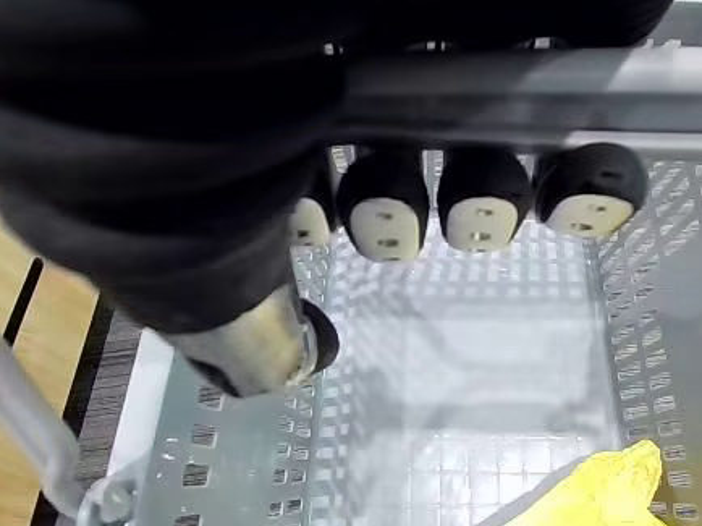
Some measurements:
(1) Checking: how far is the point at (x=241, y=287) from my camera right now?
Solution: Approximately 7.3 centimetres.
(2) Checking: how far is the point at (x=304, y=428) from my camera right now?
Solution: Approximately 34.0 centimetres.
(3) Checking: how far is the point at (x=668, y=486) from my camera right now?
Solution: Approximately 26.9 centimetres.
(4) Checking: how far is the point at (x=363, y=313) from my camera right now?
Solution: Approximately 40.0 centimetres.
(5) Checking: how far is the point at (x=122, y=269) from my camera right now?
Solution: Approximately 6.5 centimetres.
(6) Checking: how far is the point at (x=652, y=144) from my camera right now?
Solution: Approximately 7.7 centimetres.
